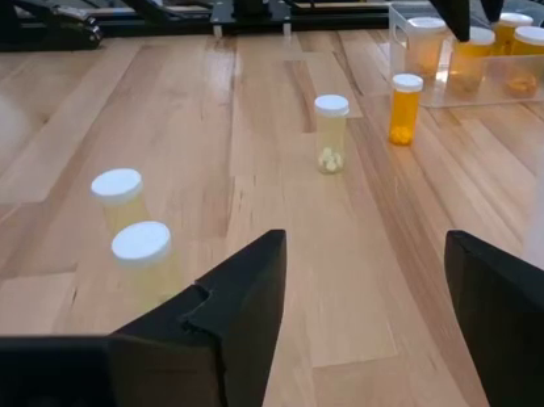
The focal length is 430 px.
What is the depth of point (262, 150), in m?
0.396
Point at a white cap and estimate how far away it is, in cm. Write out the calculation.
Location: (116, 185)
Edges: (93, 191), (140, 181)
Apparent size = √((140 − 93)² + (191 − 181)²) = 48 px
True size ≈ 2.6 cm
Depth = focal length × true size / apparent size = 430 × 2.6 / 48 = 23.3 cm
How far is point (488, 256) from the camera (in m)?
0.088
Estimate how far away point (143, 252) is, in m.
0.201
